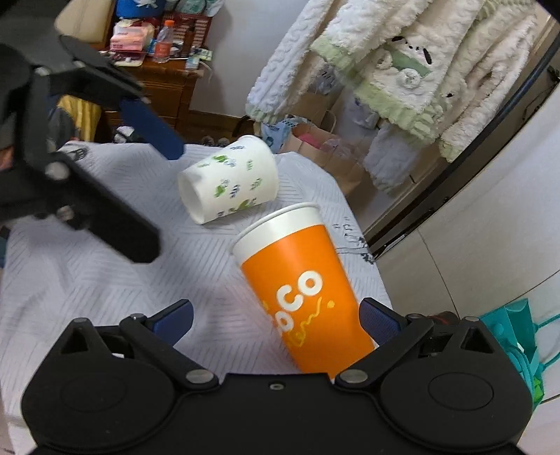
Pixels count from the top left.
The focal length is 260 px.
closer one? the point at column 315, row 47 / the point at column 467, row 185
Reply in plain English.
Of the point at column 315, row 47 and the point at column 467, row 185, the one in front from the camera's view is the point at column 315, row 47.
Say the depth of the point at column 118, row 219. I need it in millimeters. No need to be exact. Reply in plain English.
Seen from the camera, the point at column 118, row 219 lies at a depth of 78 millimeters.
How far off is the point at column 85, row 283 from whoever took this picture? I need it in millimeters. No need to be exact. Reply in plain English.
Seen from the camera, the point at column 85, row 283 lies at a depth of 170 millimeters.
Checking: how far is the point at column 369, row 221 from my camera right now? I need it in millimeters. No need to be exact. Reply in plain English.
In camera coordinates, the point at column 369, row 221 has a depth of 1100 millimeters.
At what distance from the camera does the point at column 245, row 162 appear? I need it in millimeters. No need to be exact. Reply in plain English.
The photo places the point at column 245, row 162 at a depth of 227 millimeters.
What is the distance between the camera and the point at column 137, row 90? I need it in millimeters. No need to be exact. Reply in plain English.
The estimated depth of the point at column 137, row 90 from the camera is 134 millimeters.
